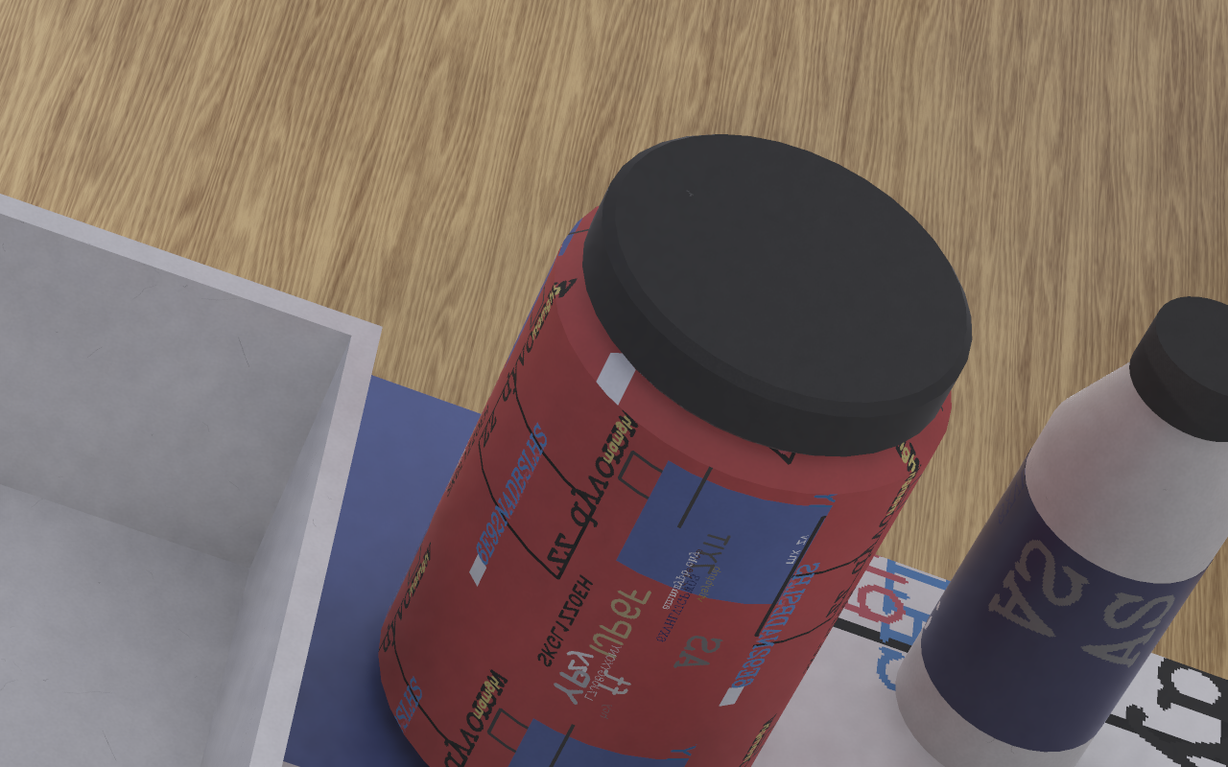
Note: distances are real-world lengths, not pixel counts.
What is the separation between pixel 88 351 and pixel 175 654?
0.217ft

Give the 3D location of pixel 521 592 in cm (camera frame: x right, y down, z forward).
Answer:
(-1.8, 4.2, 81.4)

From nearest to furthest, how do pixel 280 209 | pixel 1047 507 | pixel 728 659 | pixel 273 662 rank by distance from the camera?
pixel 273 662
pixel 728 659
pixel 1047 507
pixel 280 209

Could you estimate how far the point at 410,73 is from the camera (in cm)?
212.0

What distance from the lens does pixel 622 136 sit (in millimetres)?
2146

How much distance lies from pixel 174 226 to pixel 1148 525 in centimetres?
116.3

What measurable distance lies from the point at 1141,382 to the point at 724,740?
0.12 metres

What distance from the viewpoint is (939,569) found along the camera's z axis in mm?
1991

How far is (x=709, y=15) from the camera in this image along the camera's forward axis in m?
2.25

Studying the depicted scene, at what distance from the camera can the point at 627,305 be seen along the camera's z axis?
774 mm

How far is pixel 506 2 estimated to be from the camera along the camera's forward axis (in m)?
2.19

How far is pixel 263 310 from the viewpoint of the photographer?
2.718ft

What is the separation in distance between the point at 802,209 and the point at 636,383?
0.185 feet

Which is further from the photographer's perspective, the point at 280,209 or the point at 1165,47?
the point at 1165,47

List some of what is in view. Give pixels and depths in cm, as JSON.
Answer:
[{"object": "bottle", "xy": [1081, 558], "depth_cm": 86.8}]

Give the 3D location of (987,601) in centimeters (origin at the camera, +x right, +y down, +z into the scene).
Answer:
(8.2, 4.8, 89.0)

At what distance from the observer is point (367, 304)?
1980mm

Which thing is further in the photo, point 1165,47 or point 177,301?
point 1165,47
